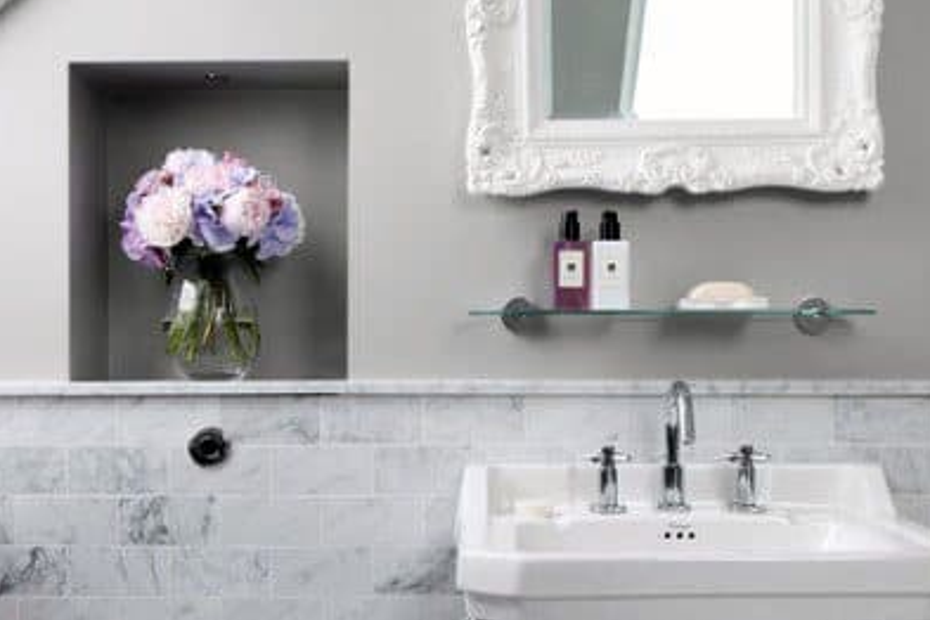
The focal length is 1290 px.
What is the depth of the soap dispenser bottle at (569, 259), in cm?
206.1
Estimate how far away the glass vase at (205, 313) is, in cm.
213.9
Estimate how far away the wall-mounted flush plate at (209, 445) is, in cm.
208.0
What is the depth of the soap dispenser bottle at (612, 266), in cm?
205.1
